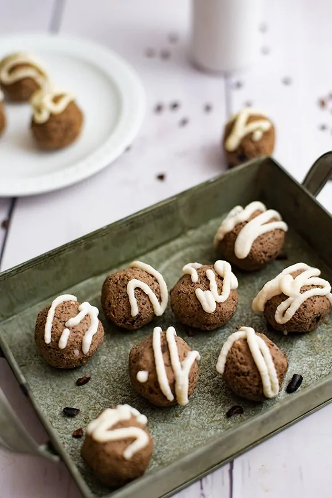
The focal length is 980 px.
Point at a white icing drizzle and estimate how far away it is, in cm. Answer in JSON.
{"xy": [175, 364], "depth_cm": 46.3}
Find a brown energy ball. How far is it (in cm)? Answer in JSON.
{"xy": [118, 449], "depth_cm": 43.8}
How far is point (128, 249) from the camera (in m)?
0.538
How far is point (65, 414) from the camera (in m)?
0.477
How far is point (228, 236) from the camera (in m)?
0.527
